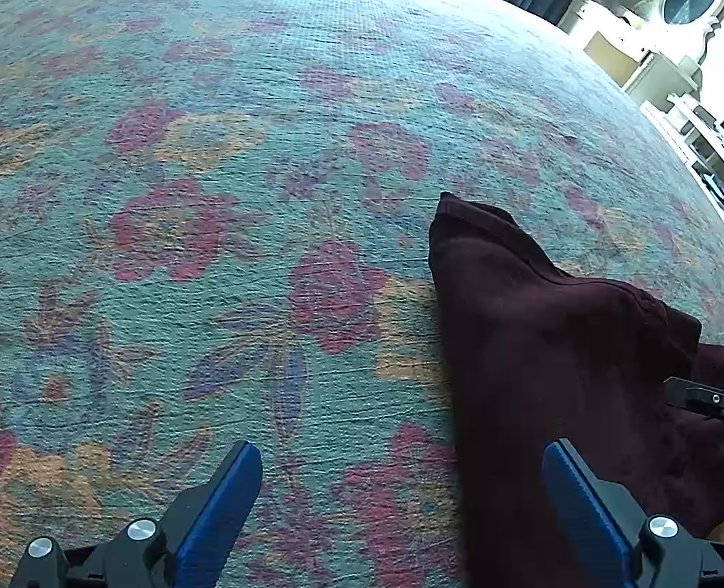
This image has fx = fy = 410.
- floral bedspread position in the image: (166,192)
